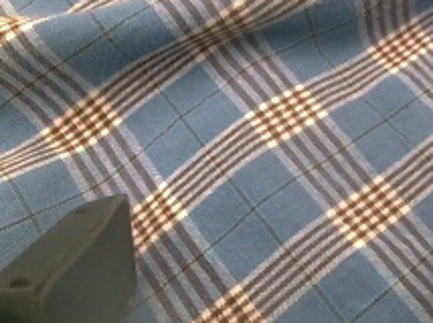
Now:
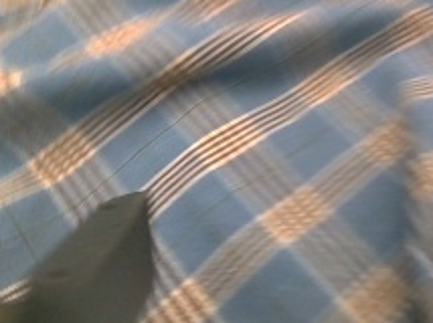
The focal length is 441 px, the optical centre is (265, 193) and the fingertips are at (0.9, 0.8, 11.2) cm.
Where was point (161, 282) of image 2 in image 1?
[203, 287]
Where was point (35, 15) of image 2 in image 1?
out of view
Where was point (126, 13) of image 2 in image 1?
out of view
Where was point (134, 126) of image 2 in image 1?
[168, 91]
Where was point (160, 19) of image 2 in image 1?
out of view
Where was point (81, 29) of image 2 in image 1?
out of view
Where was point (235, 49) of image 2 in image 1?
[297, 0]
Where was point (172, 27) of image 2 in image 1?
out of view
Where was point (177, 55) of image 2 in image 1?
[223, 6]
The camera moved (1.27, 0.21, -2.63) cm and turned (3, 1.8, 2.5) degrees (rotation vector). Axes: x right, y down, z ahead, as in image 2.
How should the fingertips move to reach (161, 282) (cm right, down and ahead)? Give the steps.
Match in image 1: (203, 287)
Lens distortion: small
With the camera's turn undone = (203, 287) rotated by (-3, -1.8, -2.5) degrees = (193, 315)
Shift in y = 315 − 282 = 33 px
Pixels from centre = 315 − 193 = 122 px
Depth = (focal length × move down − pixels from centre × move ahead) / shift = (441 × 0.21 − 122 × (-2.63)) / 33 = (92.61 − (-320.86)) / 33 = 413.47 / 33 = 12.5 cm
Right of the camera = (x − centre x) × depth / focal length = (161 − 265) × 12.5 / 441 = -2.9 cm
Down from the camera = (y − centre y) × depth / focal length = (282 − 193) × 12.5 / 441 = 2.5 cm
Offset = (right, down, depth) − fingertips = (-2.9, 2.5, 12.5) − (0.9, 0.8, 11.2) = (-3.8, 1.7, 1.3) cm
If I closed now, would that point be between the fingertips? no
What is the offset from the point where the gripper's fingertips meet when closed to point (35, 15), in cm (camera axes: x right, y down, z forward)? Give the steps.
Match in image 1: out of view, so can't triangulate
Estimated depth ≈ 15.3 cm
Right of the camera ≈ -8.1 cm
Down from the camera ≈ -6.3 cm
Offset = (right, down, depth) − fingertips = (-8.1, -6.3, 15.3) − (0.9, 0.8, 11.2) = (-9.0, -7.1, 4.1) cm
If I closed now, would that point be between the fingertips? no
